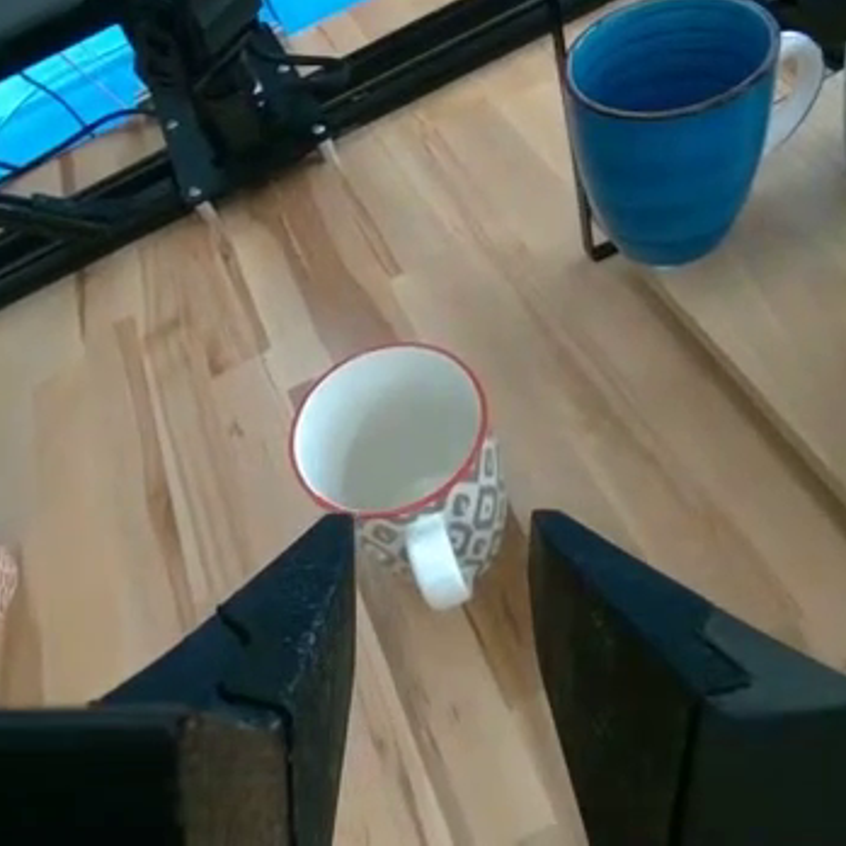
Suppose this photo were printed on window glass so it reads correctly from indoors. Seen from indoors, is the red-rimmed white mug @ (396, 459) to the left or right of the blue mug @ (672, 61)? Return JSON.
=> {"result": "left"}
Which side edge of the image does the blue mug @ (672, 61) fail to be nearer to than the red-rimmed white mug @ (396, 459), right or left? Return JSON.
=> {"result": "left"}
